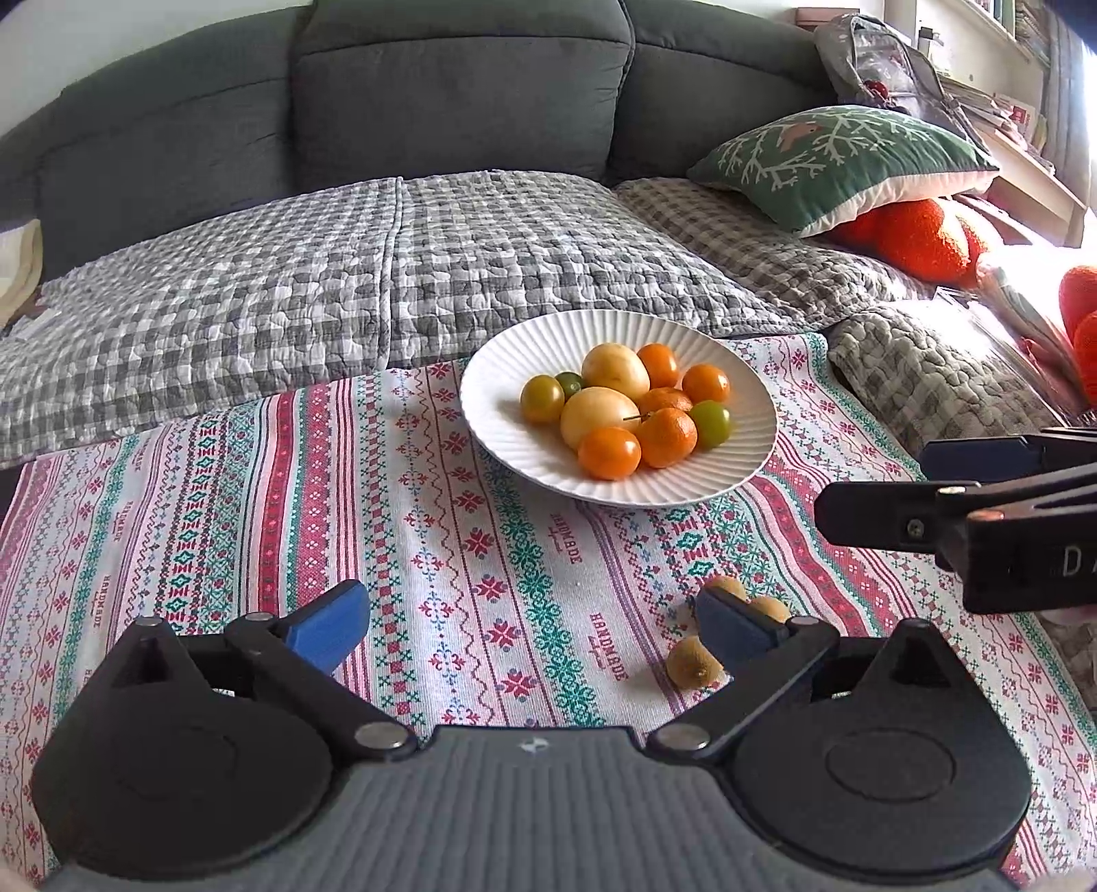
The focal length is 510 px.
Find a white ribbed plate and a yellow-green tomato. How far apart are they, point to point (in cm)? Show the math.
White ribbed plate: pixel (546, 345), depth ≈ 38.1 cm
Yellow-green tomato: pixel (542, 394), depth ≈ 31.8 cm
Offset across the image ≈ 4.8 cm
Depth offset = 38.1 - 31.8 = 6.3 cm
Distance = √(offset across the image² + depth offset²) = √(4.8² + 6.3²) = 7.9 cm
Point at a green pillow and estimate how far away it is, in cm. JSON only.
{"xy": [813, 169], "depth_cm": 45.6}
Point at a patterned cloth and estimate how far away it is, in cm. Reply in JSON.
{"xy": [523, 605], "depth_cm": 26.0}
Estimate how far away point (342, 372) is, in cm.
38.1
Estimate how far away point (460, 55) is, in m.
0.623
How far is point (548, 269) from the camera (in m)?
0.427
